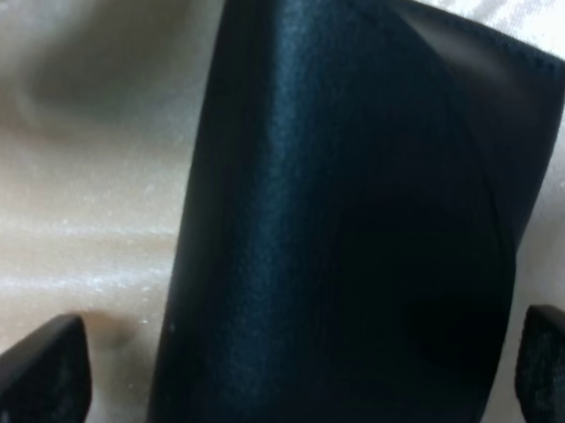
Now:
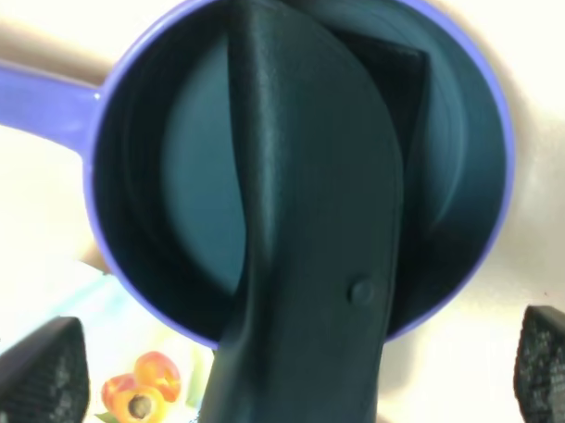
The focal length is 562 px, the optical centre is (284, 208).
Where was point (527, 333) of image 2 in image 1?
on the gripper
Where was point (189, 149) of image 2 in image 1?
out of view
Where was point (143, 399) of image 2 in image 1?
out of view
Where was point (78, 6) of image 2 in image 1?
out of view
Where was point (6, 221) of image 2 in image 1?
out of view
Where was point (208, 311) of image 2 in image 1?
out of view
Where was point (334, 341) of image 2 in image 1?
out of view
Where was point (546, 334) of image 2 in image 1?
on the gripper
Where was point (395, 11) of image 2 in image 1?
out of view
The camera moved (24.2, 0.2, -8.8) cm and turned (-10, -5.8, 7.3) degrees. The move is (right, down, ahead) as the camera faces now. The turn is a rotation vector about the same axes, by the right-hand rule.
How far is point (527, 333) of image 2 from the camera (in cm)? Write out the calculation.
Match in image 1: it moves with the camera, so can't triangulate
Estimated depth: about 11.2 cm
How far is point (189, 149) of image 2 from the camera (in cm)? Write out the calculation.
Match in image 1: out of view, so can't triangulate
Estimated depth: about 22.0 cm
